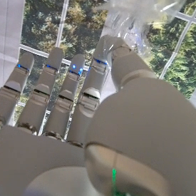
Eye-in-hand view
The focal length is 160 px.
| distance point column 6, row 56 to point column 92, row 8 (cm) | 29.9 |
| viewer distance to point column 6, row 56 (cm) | 47.5 |
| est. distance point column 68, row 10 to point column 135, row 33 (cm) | 19.6 |
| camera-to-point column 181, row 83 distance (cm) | 53.9 |
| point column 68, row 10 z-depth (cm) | 42.8 |
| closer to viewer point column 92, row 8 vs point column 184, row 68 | point column 92, row 8 |
